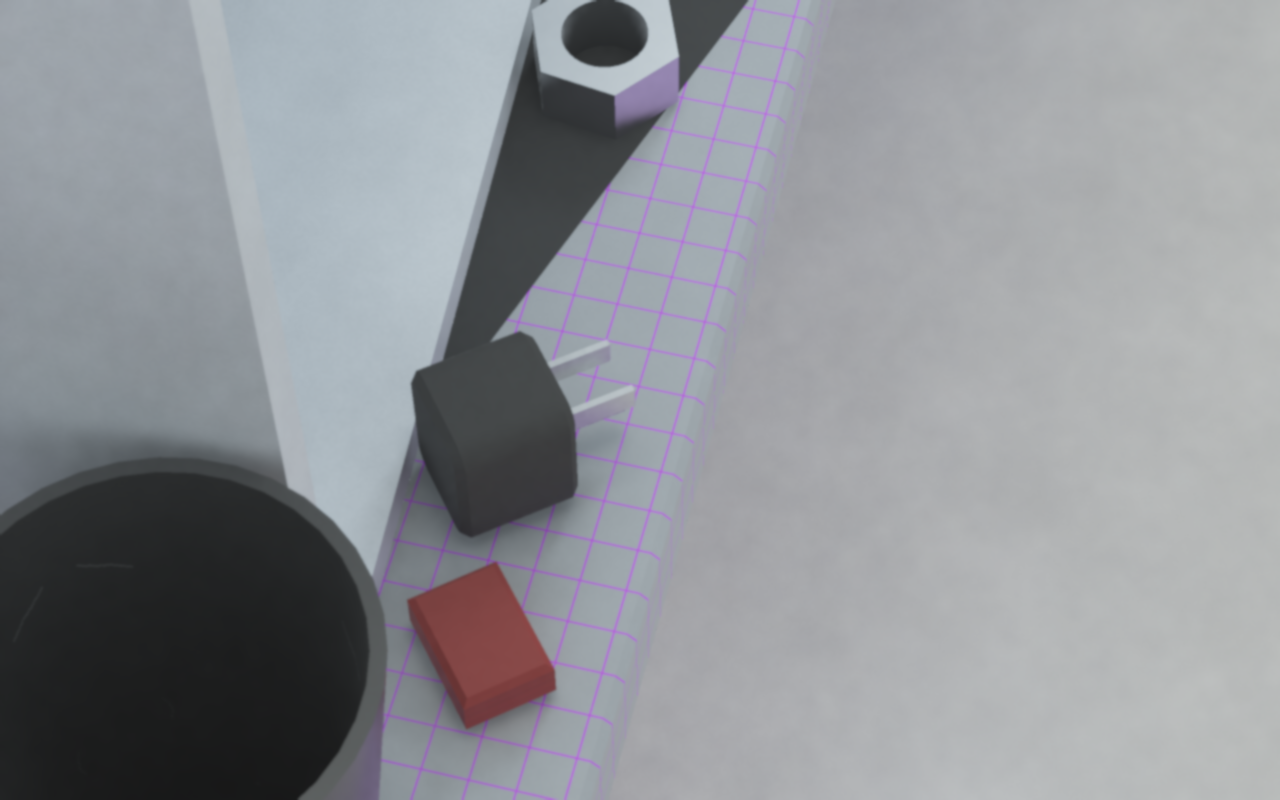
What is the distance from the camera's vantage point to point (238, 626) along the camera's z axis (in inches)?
22.22

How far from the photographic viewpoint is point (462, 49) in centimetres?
71.2

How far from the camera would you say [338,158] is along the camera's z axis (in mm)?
695

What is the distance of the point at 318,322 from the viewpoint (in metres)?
0.67

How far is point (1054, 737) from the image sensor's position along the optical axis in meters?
1.58

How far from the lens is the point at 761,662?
160.2cm

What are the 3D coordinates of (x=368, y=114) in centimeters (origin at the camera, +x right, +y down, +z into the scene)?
(-6.3, -6.6, 70.2)

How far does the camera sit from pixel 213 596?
0.56 m

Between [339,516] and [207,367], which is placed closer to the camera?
[207,367]

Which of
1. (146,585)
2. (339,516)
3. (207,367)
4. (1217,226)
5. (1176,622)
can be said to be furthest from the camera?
(1217,226)

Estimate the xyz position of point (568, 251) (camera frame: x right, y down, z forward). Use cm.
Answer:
(-1.6, -3.4, 69.4)

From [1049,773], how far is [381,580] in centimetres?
96.9

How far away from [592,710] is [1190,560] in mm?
1048

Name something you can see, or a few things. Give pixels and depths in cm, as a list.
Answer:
- block [481,645]: 62.6 cm

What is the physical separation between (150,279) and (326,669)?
0.318 ft

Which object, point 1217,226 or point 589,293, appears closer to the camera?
point 589,293

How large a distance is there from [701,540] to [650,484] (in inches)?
38.74

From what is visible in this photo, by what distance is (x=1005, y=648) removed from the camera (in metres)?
1.60
